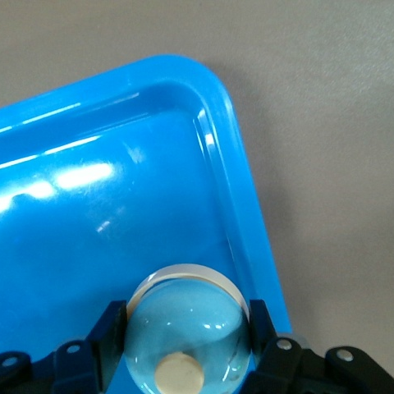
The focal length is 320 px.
the pale blue bell at pixel (x=187, y=332) depth from viewpoint (mm): 126
depth margin point (x=65, y=161) over point (x=208, y=296) (mm): 72
point (x=71, y=354) camera depth (mm): 110
sensor-to-point (x=9, y=57) distance (mm): 207
sensor-to-point (x=283, y=273) distance (mm): 198
